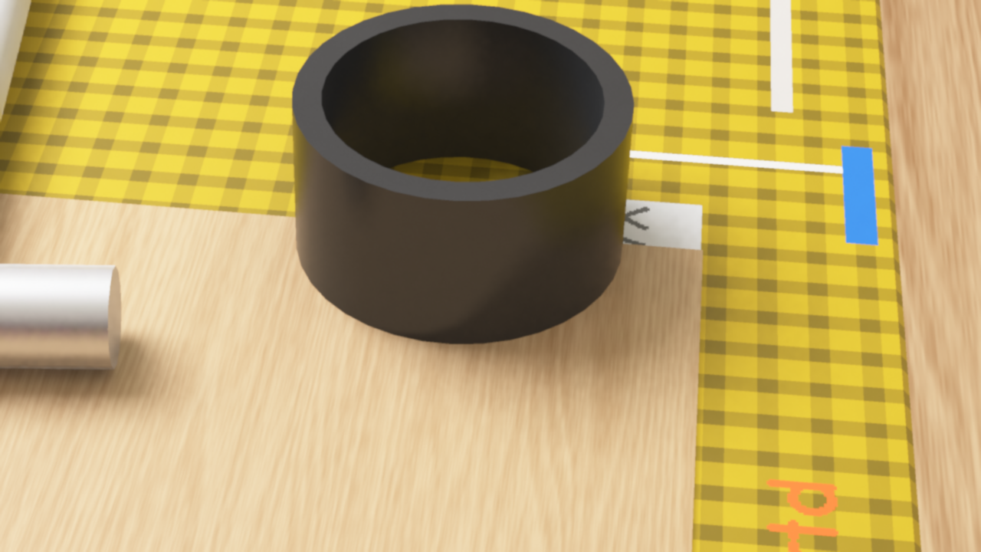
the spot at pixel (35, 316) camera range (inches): 23
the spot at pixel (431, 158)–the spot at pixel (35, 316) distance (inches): 6
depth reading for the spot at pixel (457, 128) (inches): 27
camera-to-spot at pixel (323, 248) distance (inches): 25
